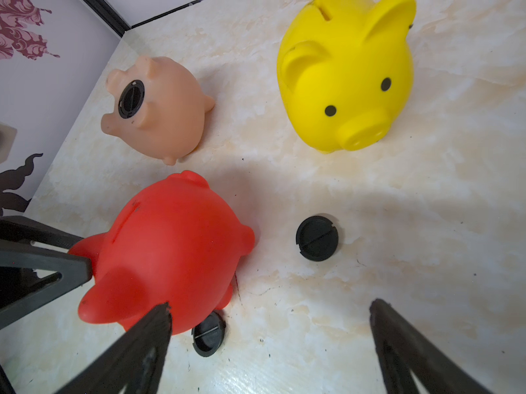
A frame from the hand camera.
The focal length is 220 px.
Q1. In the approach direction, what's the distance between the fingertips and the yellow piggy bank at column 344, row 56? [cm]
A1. 9.9 cm ahead.

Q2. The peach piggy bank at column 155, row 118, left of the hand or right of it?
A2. Looks like left.

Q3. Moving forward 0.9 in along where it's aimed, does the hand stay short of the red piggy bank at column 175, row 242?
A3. Yes.

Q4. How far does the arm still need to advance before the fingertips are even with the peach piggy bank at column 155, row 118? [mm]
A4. 180 mm ahead.

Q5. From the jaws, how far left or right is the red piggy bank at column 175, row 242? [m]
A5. Close to 0.064 m left.

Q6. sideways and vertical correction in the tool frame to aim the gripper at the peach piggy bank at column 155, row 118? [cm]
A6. The sideways and vertical offset from the gripper's axis to the peach piggy bank at column 155, row 118 is 12.3 cm left and 4.6 cm up.

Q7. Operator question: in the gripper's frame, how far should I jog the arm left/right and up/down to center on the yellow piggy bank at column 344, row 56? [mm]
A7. The in-plane displacement from the gripper axis to the yellow piggy bank at column 344, row 56 amounts to 47 mm right and 96 mm up.

